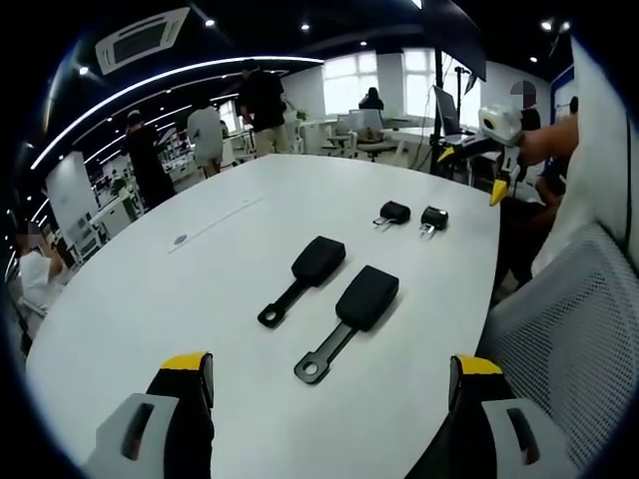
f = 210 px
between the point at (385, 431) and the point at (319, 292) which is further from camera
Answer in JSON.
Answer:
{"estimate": "point at (319, 292)"}
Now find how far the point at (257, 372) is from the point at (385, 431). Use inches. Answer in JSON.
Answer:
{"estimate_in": 5.7}
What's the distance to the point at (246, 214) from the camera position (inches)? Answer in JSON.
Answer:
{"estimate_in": 19.4}
